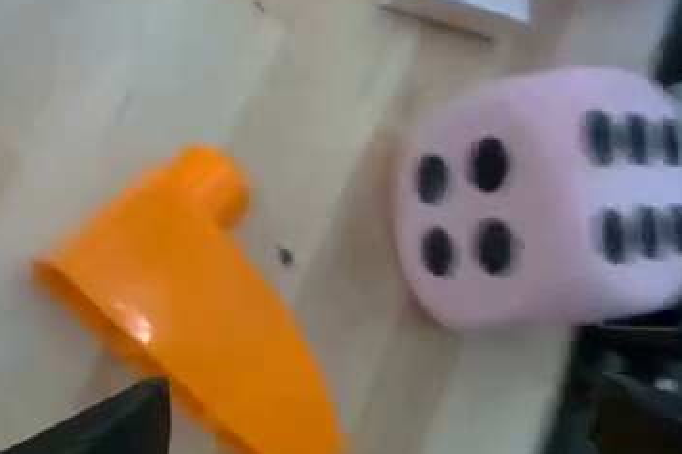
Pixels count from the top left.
**Is more or less of the peg found on the photo's left half than on its right half?
[1] less
[2] more**
[2]

**Between the pink dotted die at (x=546, y=192) and the peg, which has the smaller pixel column number, counting from the image's left edge: the pink dotted die at (x=546, y=192) or the peg?
[1] the peg
[2] the pink dotted die**
[1]

**If objects in the photo were listed from top to bottom, which of the peg or the pink dotted die at (x=546, y=192) would come earlier?
[1] the peg
[2] the pink dotted die**
[2]

